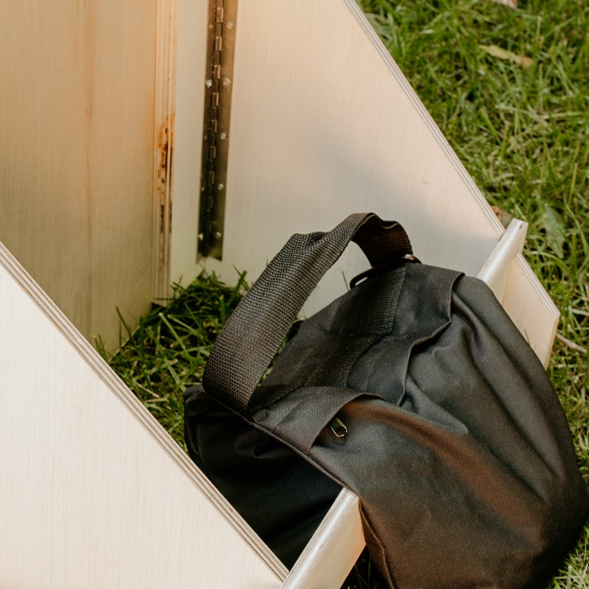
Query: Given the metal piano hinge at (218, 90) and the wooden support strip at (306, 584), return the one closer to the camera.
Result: wooden support strip
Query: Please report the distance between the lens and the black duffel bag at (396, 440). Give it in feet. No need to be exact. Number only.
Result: 5
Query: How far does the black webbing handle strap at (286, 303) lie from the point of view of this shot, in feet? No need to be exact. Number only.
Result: 5
